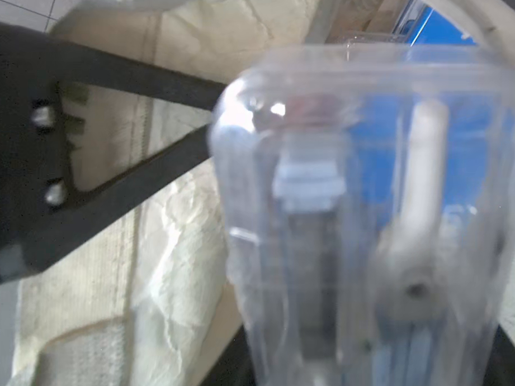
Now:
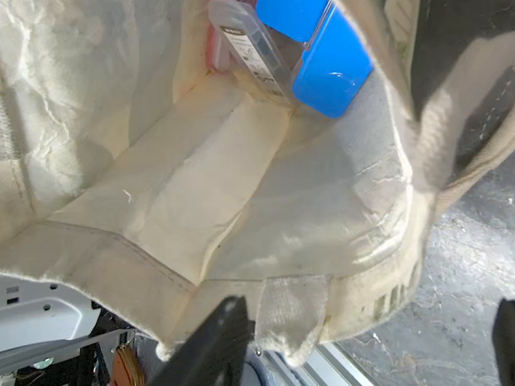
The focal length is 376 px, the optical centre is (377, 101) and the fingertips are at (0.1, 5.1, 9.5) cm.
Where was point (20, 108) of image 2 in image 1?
[137, 338]
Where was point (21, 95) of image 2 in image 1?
[142, 319]
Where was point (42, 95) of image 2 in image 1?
[166, 315]
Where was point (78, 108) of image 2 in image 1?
[197, 326]
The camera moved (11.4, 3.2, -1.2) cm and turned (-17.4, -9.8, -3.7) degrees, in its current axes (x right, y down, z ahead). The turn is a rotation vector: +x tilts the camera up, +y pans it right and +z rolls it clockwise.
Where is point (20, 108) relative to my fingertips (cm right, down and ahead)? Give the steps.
In image 1: (137, 338)
Lens distortion: small
With the camera's turn undone = (137, 338) rotated by (17.4, 9.8, 3.7) degrees = (232, 178)
Disparity in x = 232 - 20 = 212 px
Pixels from centre = 232 - 377 = -145 px
Depth = (focal length × move right - pixels from centre × move ahead) / disparity = (376 × 11.4 - (-145) × (-1.2)) / 212 = (4286.4 - 174) / 212 = 4112.4 / 212 = 19.4 cm
Right of the camera = (x - centre x) × depth / focal length = (20 - 377) × 19.4 / 376 = -18.4 cm
Down from the camera = (y - centre y) × depth / focal length = (108 - 101) × 19.4 / 376 = 0.4 cm
From the fingertips = (right, down, depth) - fingertips = (-18.4, 0.4, 19.4) - (0.1, 5.1, 9.5) = (-18.5, -4.7, 9.9) cm
Between the fingers? no
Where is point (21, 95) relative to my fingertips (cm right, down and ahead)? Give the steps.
In image 1: (142, 319)
Lens distortion: small
With the camera's turn undone = (142, 319) rotated by (17.4, 9.8, 3.7) degrees = (235, 164)
Disparity in x = 235 - 21 = 214 px
Pixels from centre = 235 - 377 = -142 px
Depth = (focal length × move right - pixels from centre × move ahead) / disparity = (376 × 11.4 - (-142) × (-1.2)) / 214 = (4286.4 - 170.4) / 214 = 4116 / 214 = 19.2 cm
Right of the camera = (x - centre x) × depth / focal length = (21 - 377) × 19.2 / 376 = -18.2 cm
Down from the camera = (y - centre y) × depth / focal length = (95 - 101) × 19.2 / 376 = -0.3 cm
From the fingertips = (right, down, depth) - fingertips = (-18.2, -0.3, 19.2) - (0.1, 5.1, 9.5) = (-18.3, -5.4, 9.7) cm
Between the fingers? no
